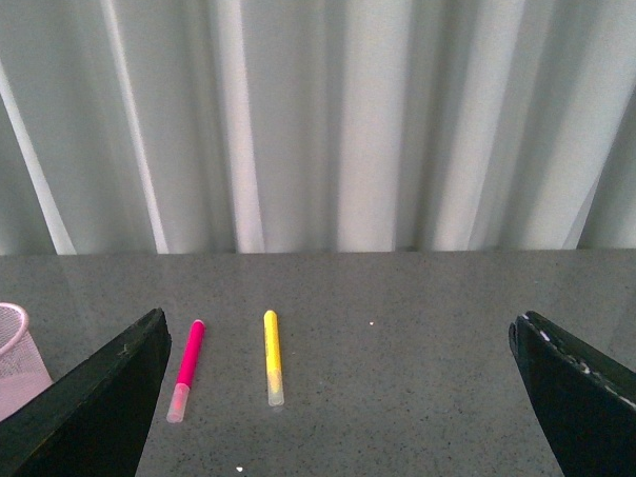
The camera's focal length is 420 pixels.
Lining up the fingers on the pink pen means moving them 13 cm left and 28 cm down.
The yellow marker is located 37 cm from the end effector's fingertips.
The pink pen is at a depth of 43 cm.
